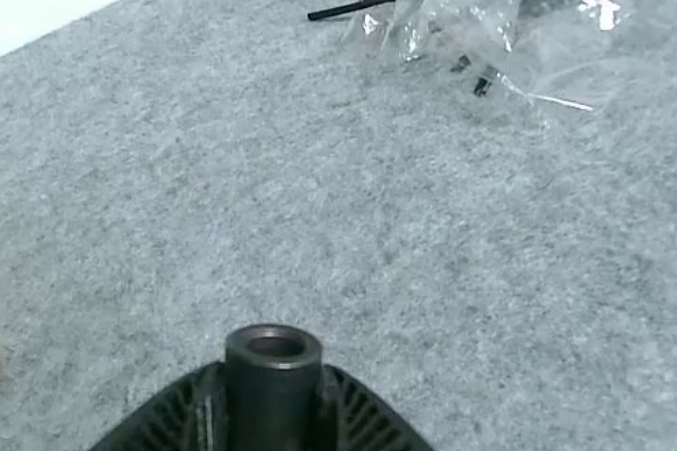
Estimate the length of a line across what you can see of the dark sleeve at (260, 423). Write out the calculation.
Real size ≈ 2.0 cm
Edge pixels: (220, 418), (315, 432)
Size in pixels = sqrt((315 - 220)^2 + (432 - 418)^2) = 96 px
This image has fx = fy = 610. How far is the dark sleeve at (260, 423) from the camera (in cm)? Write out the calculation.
Depth = focal length * real size / size in pixels = 610 * 2.0 / 96 = 12.7 cm
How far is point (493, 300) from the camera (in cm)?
21.4
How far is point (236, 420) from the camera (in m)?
0.126
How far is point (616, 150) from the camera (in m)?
0.245
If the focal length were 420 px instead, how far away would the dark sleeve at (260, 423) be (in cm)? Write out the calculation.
Depth = focal length * real size / size in pixels = 420 * 2.0 / 96 = 8.8 cm
